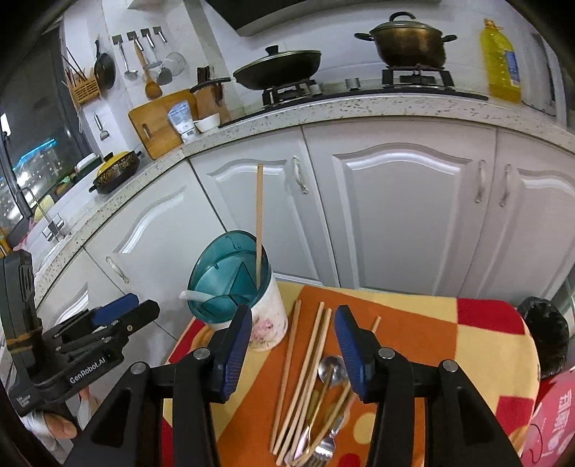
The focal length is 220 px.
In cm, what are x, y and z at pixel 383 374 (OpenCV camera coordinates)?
(3.5, 4.5, 6.9)

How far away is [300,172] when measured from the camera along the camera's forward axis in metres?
0.543

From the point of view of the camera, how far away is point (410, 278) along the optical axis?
0.633 m

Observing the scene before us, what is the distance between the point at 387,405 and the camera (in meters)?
0.051

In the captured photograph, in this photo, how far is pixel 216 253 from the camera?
30.6 centimetres

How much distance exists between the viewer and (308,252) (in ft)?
2.511

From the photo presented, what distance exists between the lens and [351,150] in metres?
0.442

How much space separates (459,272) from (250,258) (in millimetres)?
599

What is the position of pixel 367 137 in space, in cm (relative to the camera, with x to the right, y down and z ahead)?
(16.4, -25.0, 40.1)

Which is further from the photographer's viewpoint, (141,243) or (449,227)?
(141,243)

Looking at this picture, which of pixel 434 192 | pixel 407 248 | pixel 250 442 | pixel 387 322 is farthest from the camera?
pixel 407 248

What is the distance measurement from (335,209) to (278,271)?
0.448m

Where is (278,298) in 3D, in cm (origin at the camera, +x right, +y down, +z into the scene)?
(-1.5, 5.6, 28.2)

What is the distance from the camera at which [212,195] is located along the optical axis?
0.773m

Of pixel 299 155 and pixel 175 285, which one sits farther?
pixel 175 285

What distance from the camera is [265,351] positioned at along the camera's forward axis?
30.9 centimetres

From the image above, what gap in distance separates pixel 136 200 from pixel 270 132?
440 millimetres

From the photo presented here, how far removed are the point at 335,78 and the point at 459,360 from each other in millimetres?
1062

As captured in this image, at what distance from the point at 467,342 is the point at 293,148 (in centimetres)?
53.1

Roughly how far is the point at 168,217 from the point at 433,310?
0.756 meters

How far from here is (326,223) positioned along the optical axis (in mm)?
637

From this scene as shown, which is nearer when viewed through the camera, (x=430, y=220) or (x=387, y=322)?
(x=387, y=322)

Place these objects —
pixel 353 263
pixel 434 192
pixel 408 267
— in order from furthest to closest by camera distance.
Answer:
pixel 353 263 > pixel 408 267 > pixel 434 192
